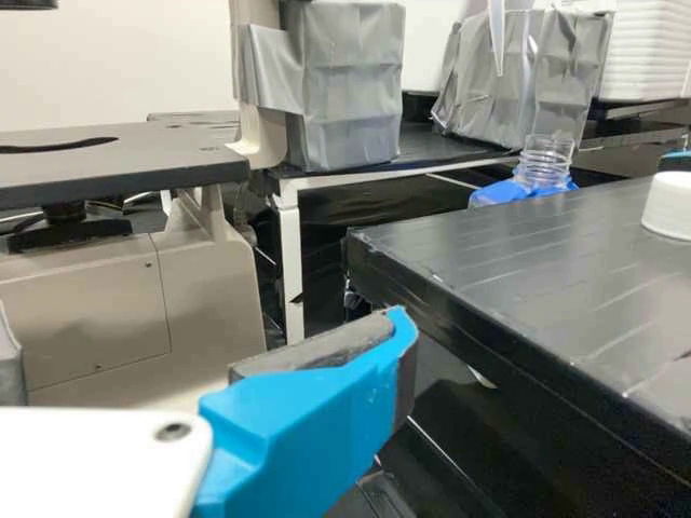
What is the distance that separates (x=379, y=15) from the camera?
1.075 ft

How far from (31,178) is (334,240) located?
424 millimetres

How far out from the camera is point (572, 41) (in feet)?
1.295

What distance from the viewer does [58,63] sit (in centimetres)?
75.0

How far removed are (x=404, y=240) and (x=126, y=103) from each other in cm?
75.1

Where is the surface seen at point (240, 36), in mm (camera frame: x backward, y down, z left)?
(-310, -146, 69)

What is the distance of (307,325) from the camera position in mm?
441

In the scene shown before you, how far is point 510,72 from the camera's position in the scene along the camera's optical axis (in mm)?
403

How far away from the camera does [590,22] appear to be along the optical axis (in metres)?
0.395

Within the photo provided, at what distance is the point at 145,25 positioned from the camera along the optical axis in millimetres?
781

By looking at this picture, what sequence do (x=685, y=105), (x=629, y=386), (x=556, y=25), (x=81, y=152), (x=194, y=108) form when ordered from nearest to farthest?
(x=629, y=386)
(x=81, y=152)
(x=556, y=25)
(x=685, y=105)
(x=194, y=108)

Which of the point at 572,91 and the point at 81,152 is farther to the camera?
the point at 572,91

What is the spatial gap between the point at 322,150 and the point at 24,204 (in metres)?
0.183

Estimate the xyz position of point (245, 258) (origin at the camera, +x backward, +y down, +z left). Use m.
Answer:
(-0.320, -0.001, 0.068)

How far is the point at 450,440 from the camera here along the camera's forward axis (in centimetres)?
30.9

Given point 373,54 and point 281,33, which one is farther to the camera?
point 373,54

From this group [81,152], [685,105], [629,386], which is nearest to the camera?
[629,386]

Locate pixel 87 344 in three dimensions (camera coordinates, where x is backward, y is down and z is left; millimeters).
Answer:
(-290, 52, 157)

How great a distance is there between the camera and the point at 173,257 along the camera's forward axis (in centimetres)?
29.8

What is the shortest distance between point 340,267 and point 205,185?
0.320 m

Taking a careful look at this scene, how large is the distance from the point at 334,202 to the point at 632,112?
16.96 inches

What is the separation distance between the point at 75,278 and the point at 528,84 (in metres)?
0.366

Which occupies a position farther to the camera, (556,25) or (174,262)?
(556,25)
